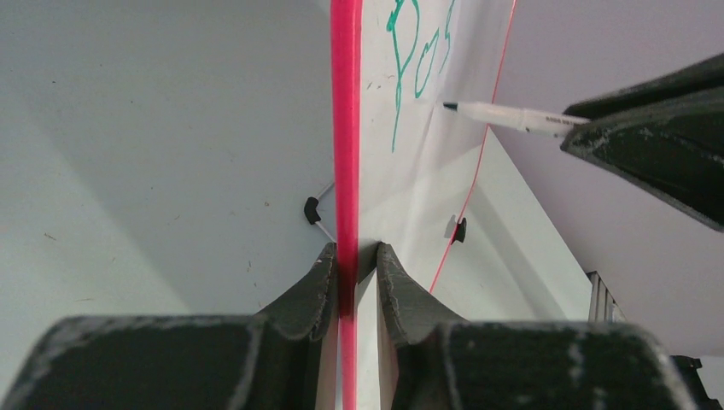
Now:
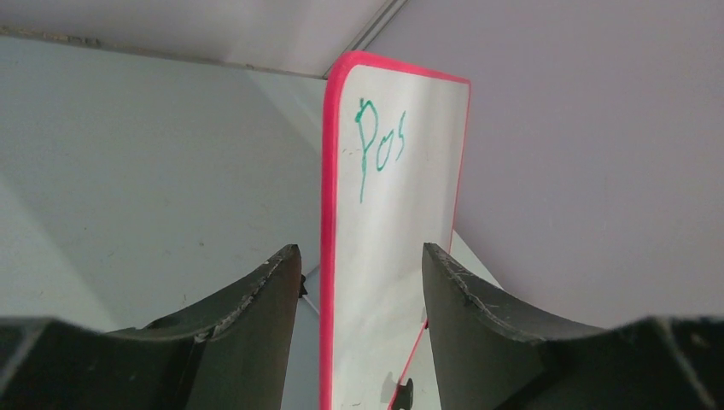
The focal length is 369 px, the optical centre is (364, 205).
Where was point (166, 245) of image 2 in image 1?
[231, 206]
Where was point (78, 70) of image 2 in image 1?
out of view
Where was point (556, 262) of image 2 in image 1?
[640, 233]
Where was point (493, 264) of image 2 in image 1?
[565, 225]
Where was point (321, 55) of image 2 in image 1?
out of view
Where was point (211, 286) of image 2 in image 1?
[275, 251]
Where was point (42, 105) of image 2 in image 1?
[104, 42]
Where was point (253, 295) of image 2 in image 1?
on the gripper
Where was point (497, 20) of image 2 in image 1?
out of view
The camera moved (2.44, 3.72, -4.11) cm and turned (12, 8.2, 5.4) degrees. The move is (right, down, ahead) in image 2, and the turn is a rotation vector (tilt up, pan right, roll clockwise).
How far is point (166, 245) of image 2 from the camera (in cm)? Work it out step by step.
Same point in image 1: (231, 206)
Lens distortion: small
Corrected for the turn = (231, 206) rotated by (-12, -8.2, -5.4) degrees = (167, 304)
Disparity in y = 304 - 245 = 59 px
Pixels from centre = 304 - 205 = 99 px
Depth = (focal length × move down - pixels from centre × move ahead) / disparity = (369 × 3.72 - 99 × (-4.11)) / 59 = (1372.68 - (-406.89)) / 59 = 1779.57 / 59 = 30.2 cm
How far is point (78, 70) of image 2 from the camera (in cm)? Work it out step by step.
Same point in image 1: out of view, so can't triangulate
Depth ≈ 35.7 cm
